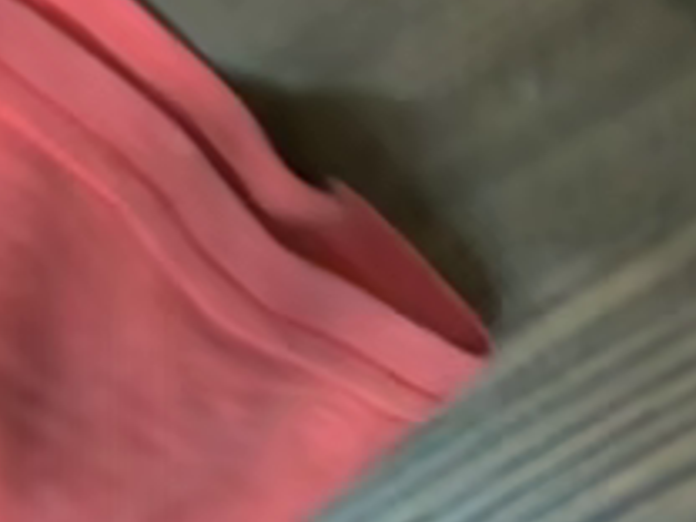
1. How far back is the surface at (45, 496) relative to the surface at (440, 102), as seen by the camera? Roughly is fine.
~3 centimetres
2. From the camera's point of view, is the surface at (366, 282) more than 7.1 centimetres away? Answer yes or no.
yes
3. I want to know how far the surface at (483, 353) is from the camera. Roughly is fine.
~15 centimetres
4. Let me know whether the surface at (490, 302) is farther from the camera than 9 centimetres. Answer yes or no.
yes
